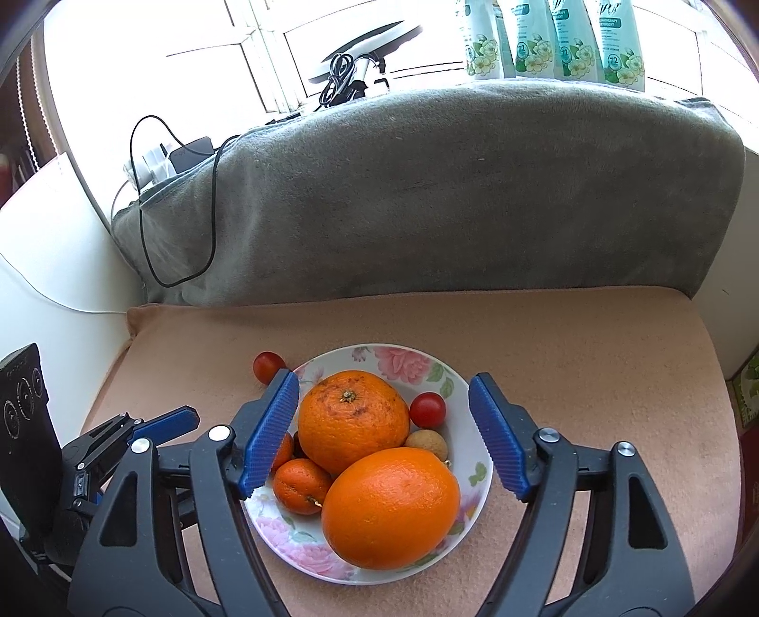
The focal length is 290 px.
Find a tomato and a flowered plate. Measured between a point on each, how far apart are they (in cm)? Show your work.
Tomato: at (428, 407), depth ~ 17.4 cm
Flowered plate: at (296, 538), depth ~ 13.7 cm
Offset across the image ~ 12.2 cm
Depth offset = 17.4 - 13.7 = 3.7 cm
Straight-line distance = sqrt(offset across the image**2 + depth offset**2) = sqrt(12.2**2 + 3.7**2) = 12.7 cm
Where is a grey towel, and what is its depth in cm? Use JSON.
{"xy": [510, 182], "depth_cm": 17.5}
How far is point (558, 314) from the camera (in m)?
0.219
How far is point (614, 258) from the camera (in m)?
0.191
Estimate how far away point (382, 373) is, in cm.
22.0
